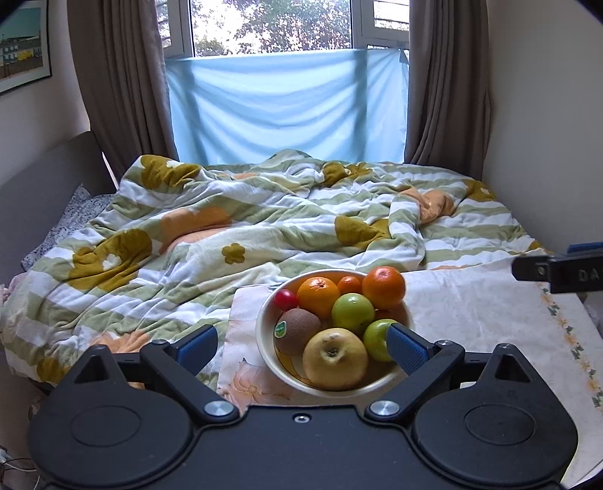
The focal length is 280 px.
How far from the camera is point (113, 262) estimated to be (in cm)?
74.4

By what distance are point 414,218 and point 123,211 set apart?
1.00 m

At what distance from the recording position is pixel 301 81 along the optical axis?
3.988ft

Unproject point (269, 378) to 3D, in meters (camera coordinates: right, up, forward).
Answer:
(-0.038, -0.137, 0.313)

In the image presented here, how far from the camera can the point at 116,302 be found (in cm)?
65.2

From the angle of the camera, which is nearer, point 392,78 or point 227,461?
point 227,461

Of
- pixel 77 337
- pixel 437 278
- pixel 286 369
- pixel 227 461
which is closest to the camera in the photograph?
pixel 227 461

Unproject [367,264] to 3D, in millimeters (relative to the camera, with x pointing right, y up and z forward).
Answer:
(159, -3, 663)

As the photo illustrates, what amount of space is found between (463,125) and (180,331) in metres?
1.55

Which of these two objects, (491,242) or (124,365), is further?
(491,242)

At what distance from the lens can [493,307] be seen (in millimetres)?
368

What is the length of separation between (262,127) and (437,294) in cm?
130.5

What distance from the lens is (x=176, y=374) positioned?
0.08m

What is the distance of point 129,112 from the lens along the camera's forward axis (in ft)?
3.38

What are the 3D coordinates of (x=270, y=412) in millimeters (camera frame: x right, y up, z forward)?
(-8, -36, 61)

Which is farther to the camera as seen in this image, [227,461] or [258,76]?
[258,76]

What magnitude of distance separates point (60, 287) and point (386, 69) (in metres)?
1.68

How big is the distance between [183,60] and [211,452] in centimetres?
159.8

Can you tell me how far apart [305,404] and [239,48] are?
4.986ft

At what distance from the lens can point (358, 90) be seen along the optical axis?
125.2 cm

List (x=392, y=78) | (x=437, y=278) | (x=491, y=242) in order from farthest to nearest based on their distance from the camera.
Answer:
(x=392, y=78)
(x=491, y=242)
(x=437, y=278)

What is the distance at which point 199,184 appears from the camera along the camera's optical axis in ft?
2.93

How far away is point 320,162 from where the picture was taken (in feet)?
4.01
